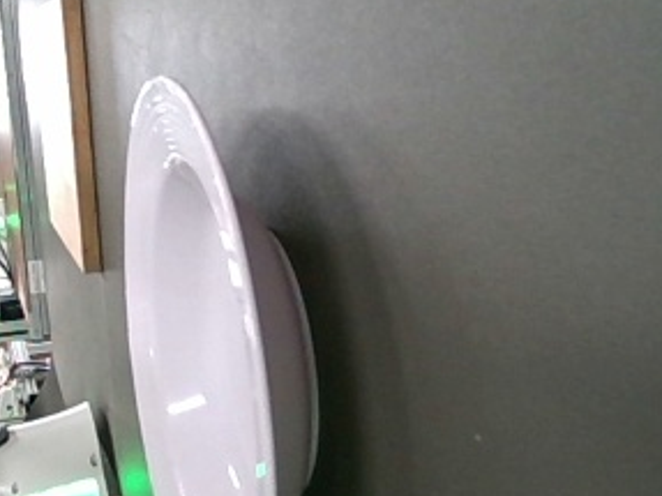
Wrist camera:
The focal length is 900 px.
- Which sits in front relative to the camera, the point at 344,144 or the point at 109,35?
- the point at 344,144
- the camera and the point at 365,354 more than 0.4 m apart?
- nope
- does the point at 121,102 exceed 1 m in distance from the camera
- nope
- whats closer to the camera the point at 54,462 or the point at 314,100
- the point at 314,100
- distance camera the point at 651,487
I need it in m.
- 0.148 m
